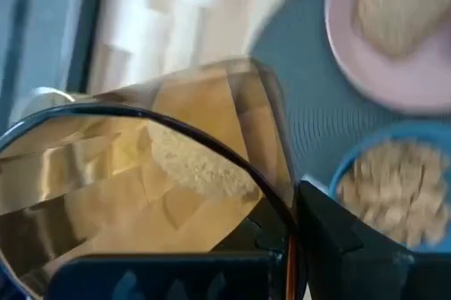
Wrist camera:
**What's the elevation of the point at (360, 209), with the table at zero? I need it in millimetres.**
54mm

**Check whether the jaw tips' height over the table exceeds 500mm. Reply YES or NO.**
NO

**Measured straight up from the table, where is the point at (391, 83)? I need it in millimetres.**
28mm

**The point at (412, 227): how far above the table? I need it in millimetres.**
62mm

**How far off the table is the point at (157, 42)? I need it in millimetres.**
0mm

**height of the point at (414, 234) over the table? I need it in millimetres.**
57mm

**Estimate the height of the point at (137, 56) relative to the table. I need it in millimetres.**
0mm

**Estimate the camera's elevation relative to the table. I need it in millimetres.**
345mm

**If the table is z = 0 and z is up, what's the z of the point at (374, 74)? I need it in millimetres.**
27mm

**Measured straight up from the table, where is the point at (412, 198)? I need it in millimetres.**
60mm

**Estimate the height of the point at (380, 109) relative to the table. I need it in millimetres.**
18mm

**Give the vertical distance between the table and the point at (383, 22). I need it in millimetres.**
35mm

